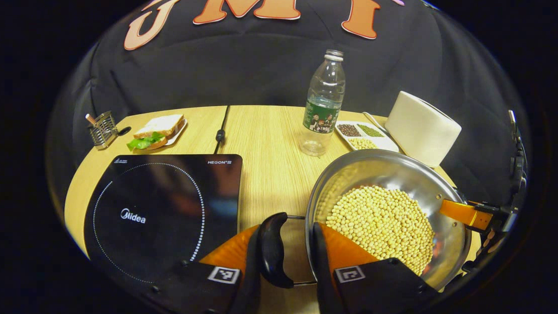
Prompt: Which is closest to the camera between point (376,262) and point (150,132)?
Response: Point (376,262) is nearer.

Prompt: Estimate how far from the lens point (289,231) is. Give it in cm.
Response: Roughly 17.7 cm.

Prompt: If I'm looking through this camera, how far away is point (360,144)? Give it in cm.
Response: Its depth is about 31.0 cm.

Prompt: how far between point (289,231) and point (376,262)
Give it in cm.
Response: Around 13.1 cm.

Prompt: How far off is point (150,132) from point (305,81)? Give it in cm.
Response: Best guess: 51.1 cm.

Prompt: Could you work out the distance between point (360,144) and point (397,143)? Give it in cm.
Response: Straight line: 14.5 cm.

